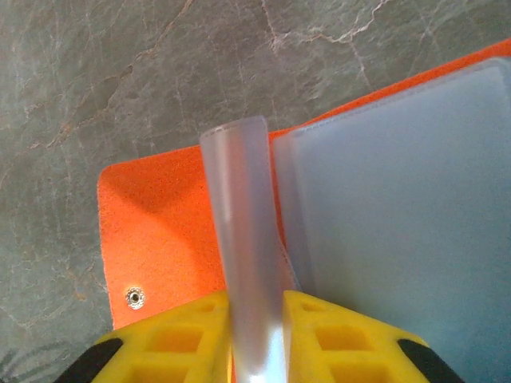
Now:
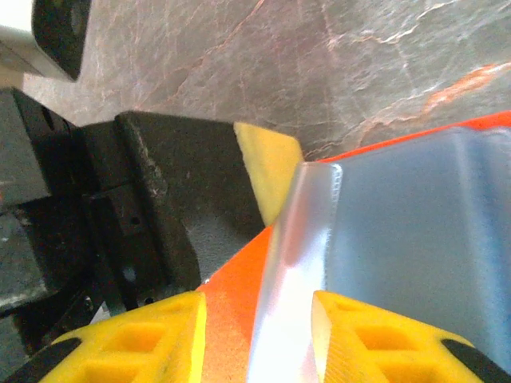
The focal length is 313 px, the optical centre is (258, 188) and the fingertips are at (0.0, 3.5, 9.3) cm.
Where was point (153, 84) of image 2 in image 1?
[80, 96]
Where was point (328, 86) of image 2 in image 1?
[276, 95]
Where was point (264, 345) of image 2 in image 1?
out of view
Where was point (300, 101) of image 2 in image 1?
[245, 114]
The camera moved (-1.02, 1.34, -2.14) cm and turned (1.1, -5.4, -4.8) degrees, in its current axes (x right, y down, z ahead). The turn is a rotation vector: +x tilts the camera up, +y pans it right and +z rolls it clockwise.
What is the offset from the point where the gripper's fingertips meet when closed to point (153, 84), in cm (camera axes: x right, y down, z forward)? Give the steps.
Same point in image 1: (80, 96)
Lens distortion: small
With the camera's turn undone = (80, 96) rotated by (-1.1, 5.4, 4.8) degrees = (125, 94)
Shift in x = 125 - 153 = -28 px
Pixels from centre = 125 - 258 = -133 px
Depth = (focal length × move right - pixels from centre × move ahead) / shift = (313 × (-1.02) - (-133) × (-2.14)) / (-28) = (-319.26 - 284.62) / (-28) = -603.88 / (-28) = 21.6 cm
Right of the camera = (x - centre x) × depth / focal length = (153 - 258) × 21.6 / 313 = -7.2 cm
Down from the camera = (y - centre y) × depth / focal length = (84 - 188) × 21.6 / 313 = -7.2 cm
Offset = (right, down, depth) - fingertips = (-7.2, -7.2, 21.6) - (0.0, 3.5, 9.3) = (-7.2, -10.7, 12.3) cm
Between the fingers? no
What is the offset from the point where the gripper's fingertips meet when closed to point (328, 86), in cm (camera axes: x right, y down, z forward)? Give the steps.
Same point in image 1: (276, 95)
Lens distortion: small
With the camera's turn undone = (276, 95) rotated by (-1.1, 5.4, 4.8) degrees = (313, 104)
Shift in y = 104 - 86 = 18 px
Pixels from centre = 104 - 188 = -84 px
Depth = (focal length × move down - pixels from centre × move ahead) / shift = (313 × 1.34 - (-84) × (-2.14)) / 18 = (419.42 - 179.76) / 18 = 239.66 / 18 = 13.3 cm
Right of the camera = (x - centre x) × depth / focal length = (328 - 258) × 13.3 / 313 = 3.0 cm
Down from the camera = (y - centre y) × depth / focal length = (86 - 188) × 13.3 / 313 = -4.3 cm
Offset = (right, down, depth) - fingertips = (3.0, -4.3, 13.3) - (0.0, 3.5, 9.3) = (3.0, -7.8, 4.0) cm
Between the fingers? no
